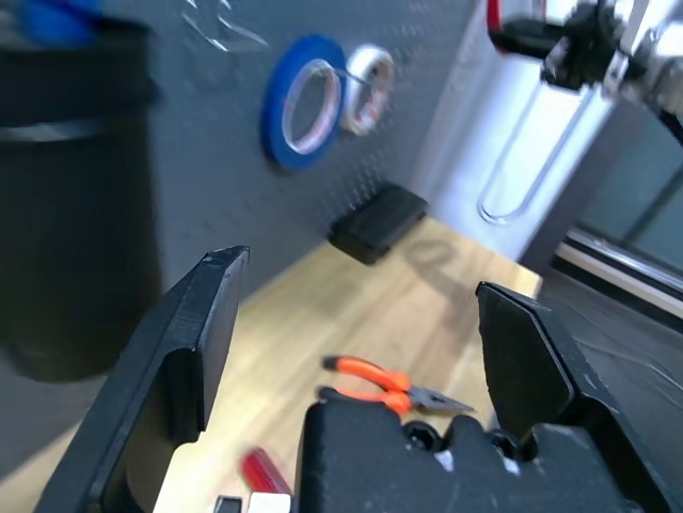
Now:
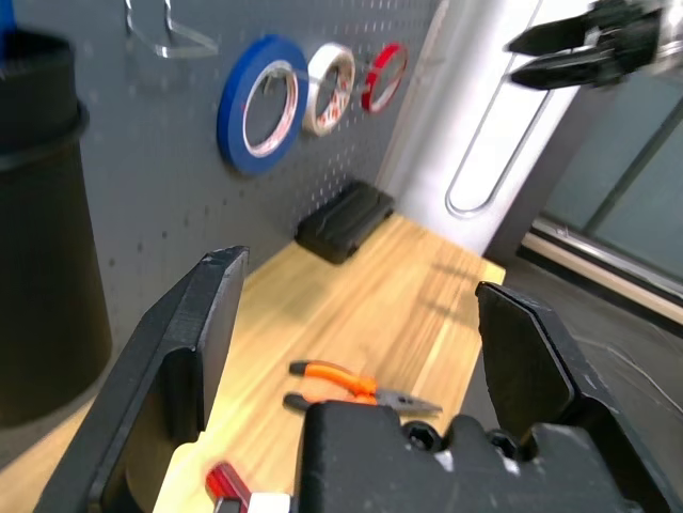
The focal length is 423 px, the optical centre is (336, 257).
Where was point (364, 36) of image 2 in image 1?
[401, 39]
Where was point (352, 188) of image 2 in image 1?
[385, 190]
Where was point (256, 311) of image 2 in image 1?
[291, 306]
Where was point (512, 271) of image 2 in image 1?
[545, 281]
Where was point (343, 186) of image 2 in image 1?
[376, 187]
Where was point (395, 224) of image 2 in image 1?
[427, 228]
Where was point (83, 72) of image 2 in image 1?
hidden
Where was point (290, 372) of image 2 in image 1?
[322, 366]
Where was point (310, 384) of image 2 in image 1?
[342, 378]
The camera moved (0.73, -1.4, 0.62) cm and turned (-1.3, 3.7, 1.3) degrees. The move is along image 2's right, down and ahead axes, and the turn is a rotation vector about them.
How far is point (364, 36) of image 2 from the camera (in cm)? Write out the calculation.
In image 1: (401, 39)
Lens distortion: small
With the camera's turn undone = (401, 39) rotated by (1.3, -3.7, -1.3) degrees = (369, 27)
Parallax in y = 27 − 36 = -9 px, too small to triangulate
Estimated depth ≈ 50.4 cm
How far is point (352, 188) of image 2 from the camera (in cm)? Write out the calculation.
In image 1: (385, 190)
Lens distortion: small
With the camera's turn undone = (385, 190) rotated by (1.3, -3.7, -1.3) degrees = (356, 180)
Parallax in y = 180 − 188 = -8 px, too small to triangulate
Estimated depth ≈ 70.4 cm
